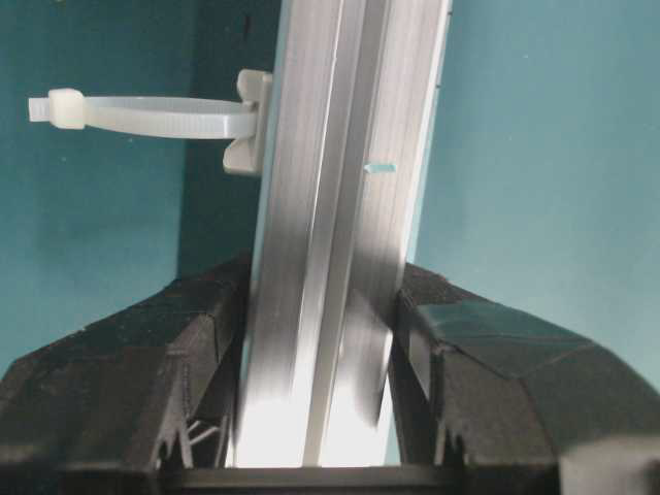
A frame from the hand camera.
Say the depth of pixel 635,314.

about 7.3 inches

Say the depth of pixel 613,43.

about 6.5 inches

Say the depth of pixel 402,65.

about 4.6 inches

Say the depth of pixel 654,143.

about 6.8 inches

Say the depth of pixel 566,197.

about 7.0 inches

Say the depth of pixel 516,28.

about 6.5 inches

